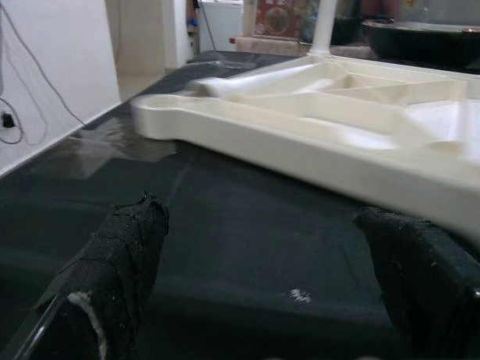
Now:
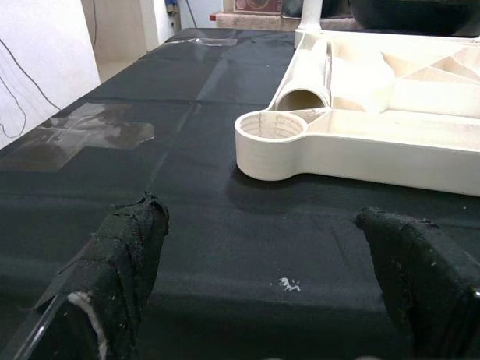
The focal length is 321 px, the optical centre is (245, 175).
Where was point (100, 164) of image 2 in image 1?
[126, 174]
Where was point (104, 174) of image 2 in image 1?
[130, 184]
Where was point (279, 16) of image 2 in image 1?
[296, 42]
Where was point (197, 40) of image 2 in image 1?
[217, 63]
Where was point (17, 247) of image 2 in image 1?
[51, 246]
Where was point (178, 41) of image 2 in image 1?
[198, 63]
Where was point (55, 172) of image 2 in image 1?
[85, 180]
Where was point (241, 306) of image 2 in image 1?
[255, 313]
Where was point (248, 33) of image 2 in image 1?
[266, 58]
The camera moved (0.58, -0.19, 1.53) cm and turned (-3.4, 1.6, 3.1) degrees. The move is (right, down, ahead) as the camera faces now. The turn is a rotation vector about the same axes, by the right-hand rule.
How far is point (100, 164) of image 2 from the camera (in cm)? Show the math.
In image 1: (126, 174)
Lens distortion: small
With the camera's turn undone = (126, 174) rotated by (3.4, -1.6, -3.1) degrees = (115, 162)
Shift in x = 115 - 100 = 15 px
Pixels from centre = 115 - 245 = -130 px
Depth = (focal length × move right - pixels from centre × move ahead) / shift = (321 × 0.58 - (-130) × 1.53) / 15 = (186.18 - (-198.9)) / 15 = 385.08 / 15 = 25.7 cm
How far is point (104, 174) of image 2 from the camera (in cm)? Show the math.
In image 1: (130, 184)
Lens distortion: small
With the camera's turn undone = (130, 184) rotated by (3.4, -1.6, -3.1) degrees = (120, 171)
Shift in x = 120 - 104 = 16 px
Pixels from centre = 120 - 245 = -125 px
Depth = (focal length × move right - pixels from centre × move ahead) / shift = (321 × 0.58 - (-125) × 1.53) / 16 = (186.18 - (-191.25)) / 16 = 377.43 / 16 = 23.6 cm
